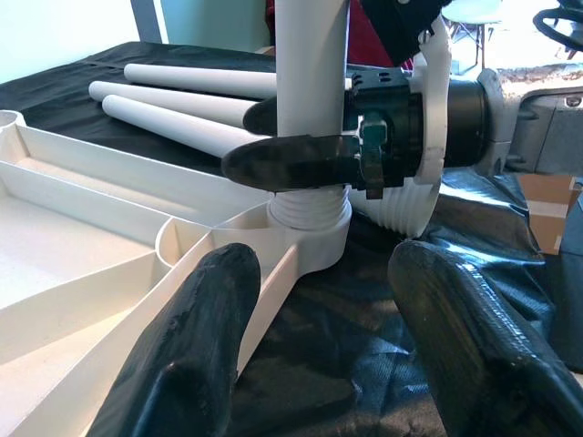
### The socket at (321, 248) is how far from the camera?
8.9 inches

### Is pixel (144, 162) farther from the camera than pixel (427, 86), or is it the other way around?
pixel (144, 162)

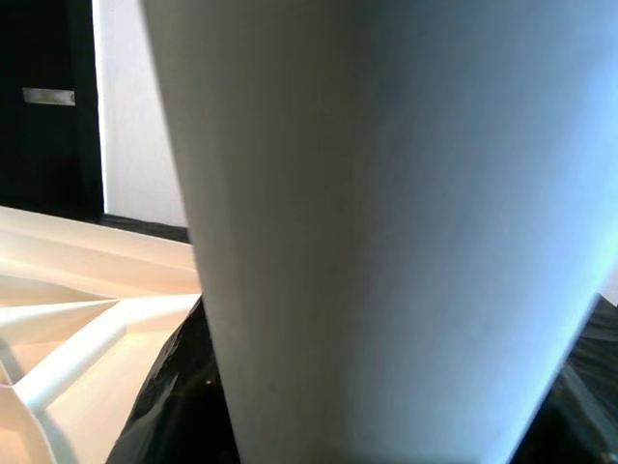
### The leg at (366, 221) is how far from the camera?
1.8 inches

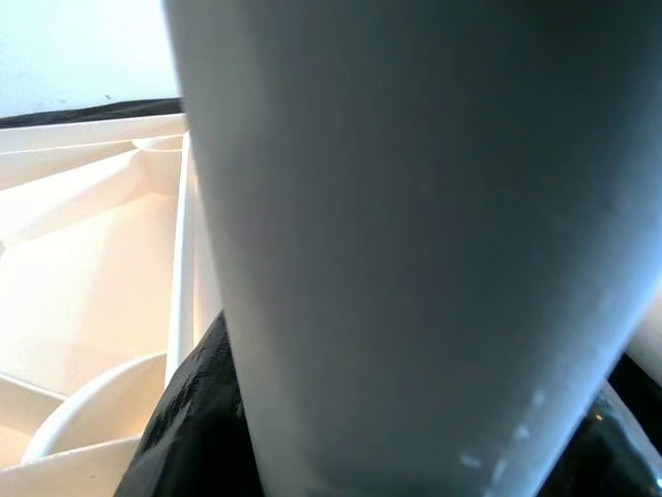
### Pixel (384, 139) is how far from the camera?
1.8 inches

